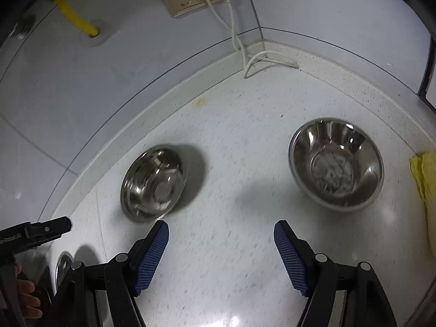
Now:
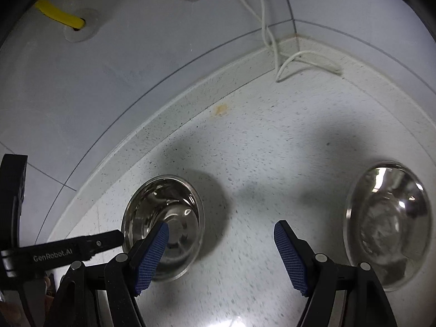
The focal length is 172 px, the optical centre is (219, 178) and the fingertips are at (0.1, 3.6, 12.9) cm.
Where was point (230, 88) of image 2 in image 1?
[208, 85]
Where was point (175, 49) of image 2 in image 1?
[166, 55]
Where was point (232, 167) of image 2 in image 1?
[208, 139]
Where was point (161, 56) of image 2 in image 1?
[155, 60]
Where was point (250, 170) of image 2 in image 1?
[221, 139]
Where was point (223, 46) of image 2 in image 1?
[202, 52]
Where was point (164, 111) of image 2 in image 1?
[156, 103]
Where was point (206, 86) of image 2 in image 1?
[189, 83]
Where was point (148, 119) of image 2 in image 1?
[143, 110]
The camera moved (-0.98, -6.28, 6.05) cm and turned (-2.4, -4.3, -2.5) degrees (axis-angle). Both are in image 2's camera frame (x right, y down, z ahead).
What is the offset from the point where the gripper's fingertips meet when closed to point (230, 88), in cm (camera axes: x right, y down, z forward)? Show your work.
Match in image 1: (208, 85)
Lens distortion: too large to triangulate
Depth by eye ≈ 27.0 cm
Right of the camera ≈ 2.0 cm
Down from the camera ≈ -15.8 cm
From the fingertips = (right, down, depth) - fingertips = (2.0, -15.8, 27.0) - (0.1, 3.6, 12.9) = (1.9, -19.4, 14.1) cm
Would the fingertips close on that exact spot? no
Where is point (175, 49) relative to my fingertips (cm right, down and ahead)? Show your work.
Match in image 1: (166, 55)
Lens distortion: too large to triangulate
Depth by eye ≈ 19.4 cm
Right of the camera ≈ -6.4 cm
Down from the camera ≈ -19.0 cm
From the fingertips = (right, down, depth) - fingertips = (-6.4, -19.0, 19.4) - (0.1, 3.6, 12.9) = (-6.5, -22.6, 6.5) cm
Would the fingertips close on that exact spot? no
